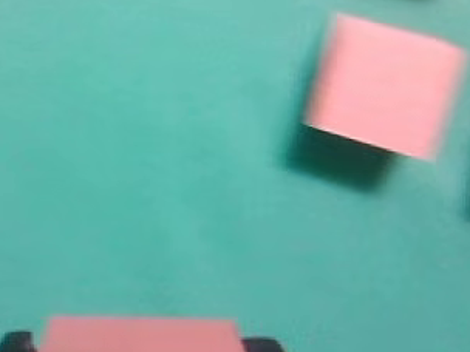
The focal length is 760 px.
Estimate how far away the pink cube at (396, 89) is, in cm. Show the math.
Physical size ≈ 3.4 cm
Edge pixels: (323, 67), (450, 105)
Size in the image = √((450 - 323)² + (105 - 67)²) = 133 px
Distance = focal length · physical size / size in the image = 760 · 3.4 / 133 = 19.4 cm
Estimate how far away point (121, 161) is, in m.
0.250
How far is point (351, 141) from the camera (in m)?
0.235
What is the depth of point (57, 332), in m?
0.117
